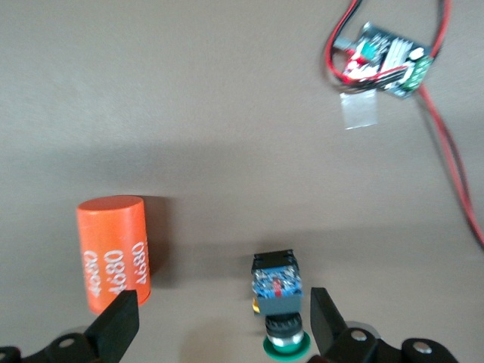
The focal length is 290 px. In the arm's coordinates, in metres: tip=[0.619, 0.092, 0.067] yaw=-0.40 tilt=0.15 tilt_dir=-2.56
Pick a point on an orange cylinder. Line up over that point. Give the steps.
Orange cylinder: pixel (111, 224)
Where the gripper would land: (239, 240)
Gap right in the image ≈ -0.086 m
Gap up in the image ≈ 0.027 m
Image right, in the arm's axes = (cos(yaw), sin(yaw)) = (cos(-0.40), sin(-0.40)) = (0.921, -0.389)
Image up, in the arm's axes = (-sin(yaw), cos(yaw)) = (0.389, 0.921)
Move = gap right * image right + gap up * image up = -0.086 * (0.921, -0.389) + 0.027 * (0.389, 0.921) = (-0.069, 0.058) m
Goal = tip + move = (0.619, 0.092) + (-0.069, 0.058) = (0.550, 0.150) m
Length of the move = sqrt((-0.069)^2 + 0.058^2) = 0.090 m
Already lined up (within 0.02 m)? 0.090 >= 0.02, so no
